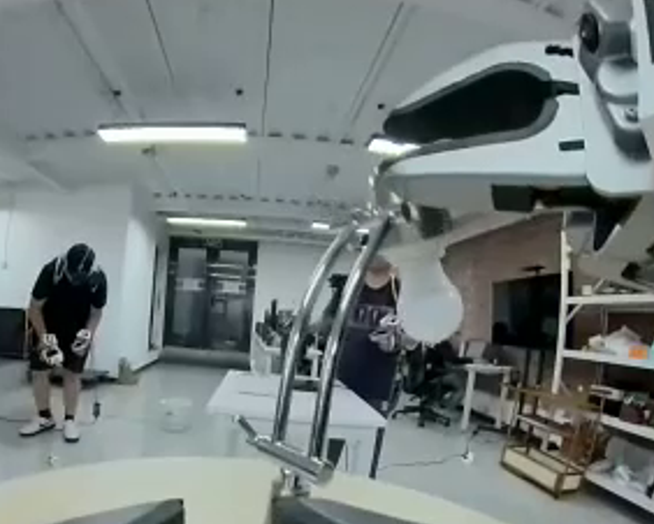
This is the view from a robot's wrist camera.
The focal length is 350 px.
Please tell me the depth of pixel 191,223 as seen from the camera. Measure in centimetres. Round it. ~478 cm
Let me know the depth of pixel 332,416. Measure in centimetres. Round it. ~116 cm
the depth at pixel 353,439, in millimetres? ~1114 mm
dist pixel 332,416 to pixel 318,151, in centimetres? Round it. ~325 cm
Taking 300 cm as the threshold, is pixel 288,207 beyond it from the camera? Yes
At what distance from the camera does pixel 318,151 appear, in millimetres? ~3906 mm
